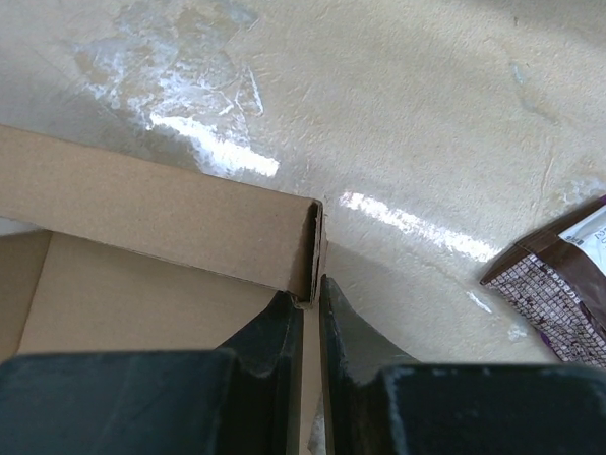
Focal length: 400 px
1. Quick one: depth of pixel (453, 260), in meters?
0.17 m
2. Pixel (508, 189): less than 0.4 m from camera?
yes
